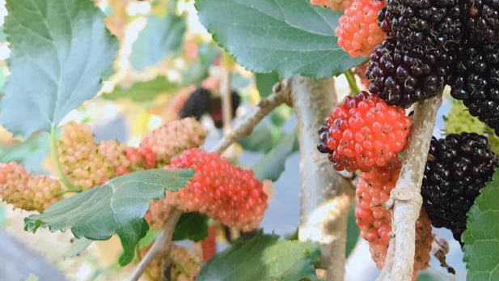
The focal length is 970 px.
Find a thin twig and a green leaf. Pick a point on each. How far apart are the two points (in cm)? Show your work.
Thin twig: pixel (145, 262), depth ≈ 22.3 cm
Green leaf: pixel (111, 209), depth ≈ 19.0 cm
Offset in the image plane ≈ 1.9 cm
Depth offset = 22.3 - 19.0 = 3.3 cm
Total distance = sqrt(offset in the image plane^2 + depth offset^2) = sqrt(1.9^2 + 3.3^2) = 3.8 cm
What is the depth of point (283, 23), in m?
0.225
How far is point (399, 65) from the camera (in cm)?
17.1
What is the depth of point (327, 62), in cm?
21.1
